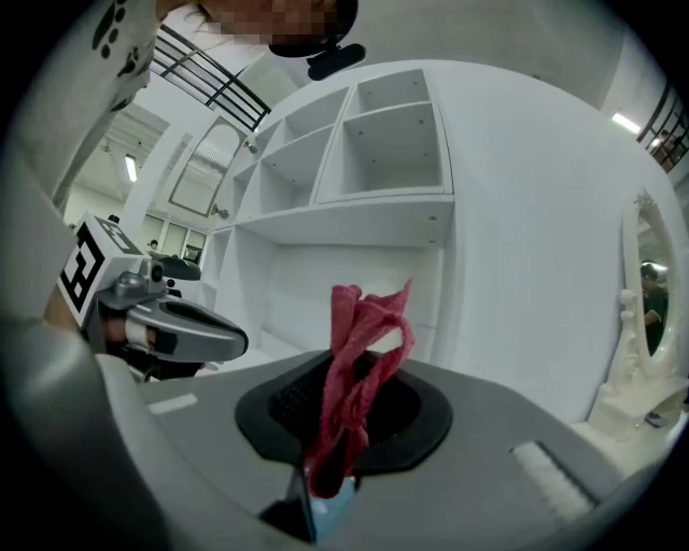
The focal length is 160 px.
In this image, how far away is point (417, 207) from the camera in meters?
0.246

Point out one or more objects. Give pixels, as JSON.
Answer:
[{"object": "notebook", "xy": [329, 508]}, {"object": "red cloth", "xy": [361, 351]}]

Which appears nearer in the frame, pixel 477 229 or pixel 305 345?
pixel 477 229

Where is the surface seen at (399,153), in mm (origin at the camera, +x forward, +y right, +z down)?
(444, 170, -384)

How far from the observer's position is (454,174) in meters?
0.214

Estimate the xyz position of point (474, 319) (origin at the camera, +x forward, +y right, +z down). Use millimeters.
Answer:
(352, 330, 123)

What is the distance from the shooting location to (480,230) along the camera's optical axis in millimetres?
377

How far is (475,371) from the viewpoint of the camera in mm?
318

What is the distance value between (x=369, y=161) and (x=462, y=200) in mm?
425

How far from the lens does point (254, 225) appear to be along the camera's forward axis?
466 millimetres

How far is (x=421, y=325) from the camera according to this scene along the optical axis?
41.3 centimetres

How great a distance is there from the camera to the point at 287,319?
0.632 m

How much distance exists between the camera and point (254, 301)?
2.049 feet

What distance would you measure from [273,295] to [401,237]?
1.921 feet

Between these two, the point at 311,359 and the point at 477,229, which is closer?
the point at 311,359

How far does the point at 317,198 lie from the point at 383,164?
339mm

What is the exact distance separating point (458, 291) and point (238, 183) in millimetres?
1036

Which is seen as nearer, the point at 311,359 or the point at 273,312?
the point at 311,359
